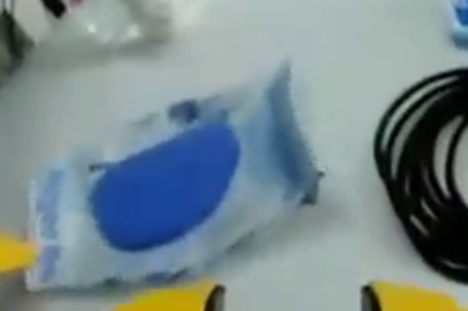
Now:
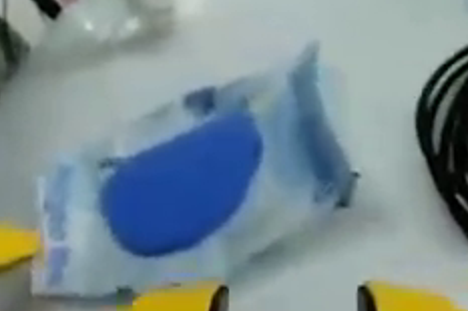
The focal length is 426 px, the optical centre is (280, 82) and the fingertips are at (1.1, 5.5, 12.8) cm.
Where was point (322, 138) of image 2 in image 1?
[292, 143]
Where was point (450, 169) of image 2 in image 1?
[406, 192]
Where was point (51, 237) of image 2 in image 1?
[43, 236]
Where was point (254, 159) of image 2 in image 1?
[232, 164]
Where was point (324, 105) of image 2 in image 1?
[295, 115]
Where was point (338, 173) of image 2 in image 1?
[305, 173]
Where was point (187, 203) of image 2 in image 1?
[170, 202]
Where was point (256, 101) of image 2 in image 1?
[235, 113]
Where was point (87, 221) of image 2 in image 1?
[77, 221]
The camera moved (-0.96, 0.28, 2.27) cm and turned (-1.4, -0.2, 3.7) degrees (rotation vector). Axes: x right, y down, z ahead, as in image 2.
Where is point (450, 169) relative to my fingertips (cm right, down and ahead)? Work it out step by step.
In image 1: (406, 192)
Lens distortion: too large to triangulate
Depth by eye ≈ 16.3 cm
Right of the camera ≈ 7.0 cm
Down from the camera ≈ 3.6 cm
Offset = (right, down, depth) - fingertips = (7.0, 3.6, 16.3) - (1.1, 5.5, 12.8) = (5.9, -1.9, 3.5) cm
Between the fingers? no
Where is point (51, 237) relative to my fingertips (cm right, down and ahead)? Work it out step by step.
In image 1: (43, 236)
Lens distortion: too large to triangulate
Depth by eye ≈ 23.5 cm
Right of the camera ≈ -15.0 cm
Down from the camera ≈ 10.1 cm
Offset = (right, down, depth) - fingertips = (-15.0, 10.1, 23.5) - (1.1, 5.5, 12.8) = (-16.1, 4.6, 10.7) cm
Between the fingers? no
